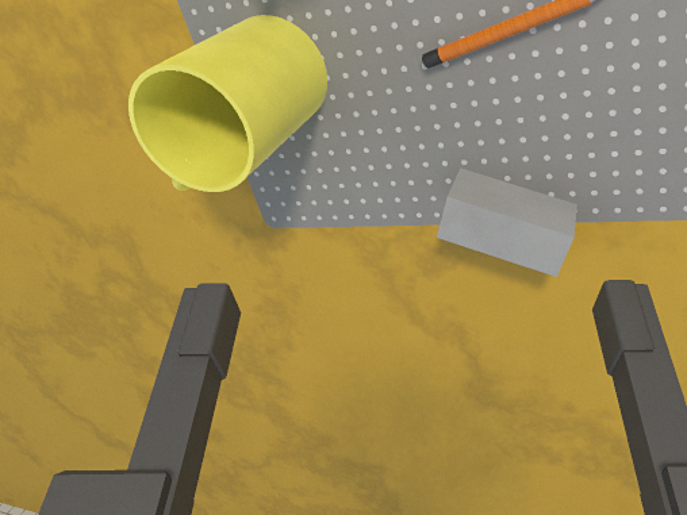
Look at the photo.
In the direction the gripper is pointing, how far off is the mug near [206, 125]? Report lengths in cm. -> ~21.9 cm
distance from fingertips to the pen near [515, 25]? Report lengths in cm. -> ~23.8 cm
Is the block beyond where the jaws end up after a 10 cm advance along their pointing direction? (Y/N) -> Y
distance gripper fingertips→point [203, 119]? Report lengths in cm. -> ~29.4 cm
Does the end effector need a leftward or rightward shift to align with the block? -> Right
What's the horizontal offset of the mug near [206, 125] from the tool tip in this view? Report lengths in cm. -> Left: 14.0 cm
